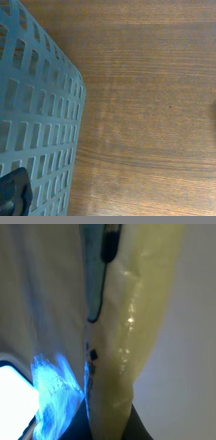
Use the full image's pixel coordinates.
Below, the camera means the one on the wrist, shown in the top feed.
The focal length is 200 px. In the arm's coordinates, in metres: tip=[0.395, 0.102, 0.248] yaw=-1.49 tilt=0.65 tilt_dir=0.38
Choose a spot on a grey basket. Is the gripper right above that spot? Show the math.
Grey basket: pixel (0, 102)
Spot straight below the gripper: (157, 150)
Error right in the image: about -0.112 m
Error up in the image: about 0.046 m
Image right, in the arm's axes = (cos(yaw), sin(yaw)) = (cos(-1.49), sin(-1.49)) = (0.081, -0.997)
Image up, in the arm's axes = (-sin(yaw), cos(yaw)) = (0.997, 0.081)
Move = error right * image right + error up * image up = -0.112 * (0.081, -0.997) + 0.046 * (0.997, 0.081) = (0.037, 0.115) m
New position = tip + move = (0.395, 0.102) + (0.037, 0.115) = (0.432, 0.217) m
Length of the move = sqrt(0.037^2 + 0.115^2) = 0.121 m
Lined up (within 0.02 m)? 0.121 >= 0.02, so no
